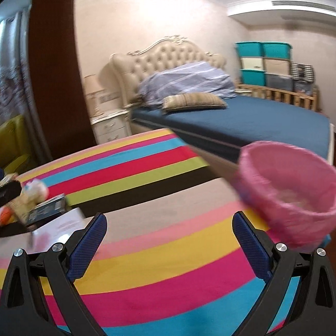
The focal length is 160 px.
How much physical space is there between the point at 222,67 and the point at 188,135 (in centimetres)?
220.7

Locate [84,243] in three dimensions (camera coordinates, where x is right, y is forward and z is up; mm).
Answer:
(-49, 76, -43)

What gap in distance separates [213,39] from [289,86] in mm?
1659

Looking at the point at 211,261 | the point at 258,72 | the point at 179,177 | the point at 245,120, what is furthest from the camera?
the point at 258,72

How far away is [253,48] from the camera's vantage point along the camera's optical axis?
2.153 meters

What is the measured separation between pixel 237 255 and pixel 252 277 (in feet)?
0.108

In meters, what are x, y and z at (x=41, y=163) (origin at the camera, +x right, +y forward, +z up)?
(-1.468, 1.426, 0.061)

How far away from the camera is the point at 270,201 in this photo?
17.1 centimetres

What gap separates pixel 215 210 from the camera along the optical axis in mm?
209

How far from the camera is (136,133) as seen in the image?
6.242 ft

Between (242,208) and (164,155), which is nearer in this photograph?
(242,208)

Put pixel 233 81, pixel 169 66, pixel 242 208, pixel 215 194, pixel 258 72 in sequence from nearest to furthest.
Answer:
pixel 242 208, pixel 215 194, pixel 169 66, pixel 258 72, pixel 233 81

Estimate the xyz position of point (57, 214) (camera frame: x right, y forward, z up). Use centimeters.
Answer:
(-16.2, 18.4, -6.7)

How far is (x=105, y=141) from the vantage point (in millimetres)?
1585

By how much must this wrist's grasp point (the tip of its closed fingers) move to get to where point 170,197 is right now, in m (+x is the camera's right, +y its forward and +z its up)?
(0.001, 0.118, -0.008)

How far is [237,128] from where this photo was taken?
2.741 feet

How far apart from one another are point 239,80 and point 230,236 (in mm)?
3674

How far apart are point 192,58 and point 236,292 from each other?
8.718 feet

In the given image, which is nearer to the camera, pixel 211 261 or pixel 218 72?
pixel 211 261

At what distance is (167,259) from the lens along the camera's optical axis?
158 millimetres

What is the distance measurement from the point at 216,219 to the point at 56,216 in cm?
22.7

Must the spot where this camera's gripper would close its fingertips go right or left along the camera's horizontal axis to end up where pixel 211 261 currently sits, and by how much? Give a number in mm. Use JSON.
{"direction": "right", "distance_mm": 43}

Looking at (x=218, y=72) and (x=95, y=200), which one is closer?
(x=95, y=200)

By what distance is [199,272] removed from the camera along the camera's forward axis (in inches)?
5.45

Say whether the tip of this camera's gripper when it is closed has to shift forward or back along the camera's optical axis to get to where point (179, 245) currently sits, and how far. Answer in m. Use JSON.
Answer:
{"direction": "forward", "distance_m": 0.043}

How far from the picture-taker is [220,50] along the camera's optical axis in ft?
7.745

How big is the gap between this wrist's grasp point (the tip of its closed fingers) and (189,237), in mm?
72
